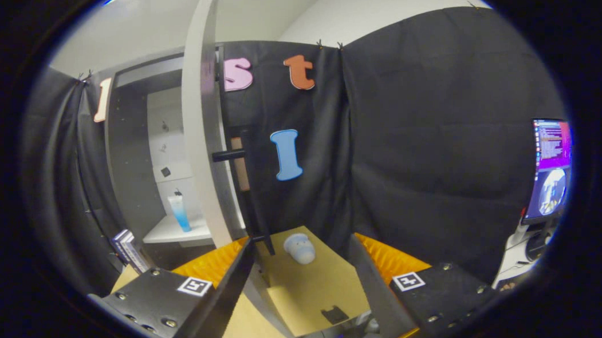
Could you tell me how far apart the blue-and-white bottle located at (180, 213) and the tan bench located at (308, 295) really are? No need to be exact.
I get 19 in.
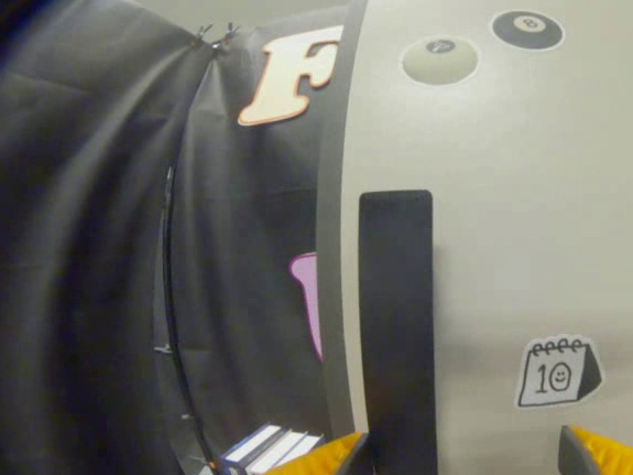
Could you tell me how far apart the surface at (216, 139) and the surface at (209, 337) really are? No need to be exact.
I get 19 in.
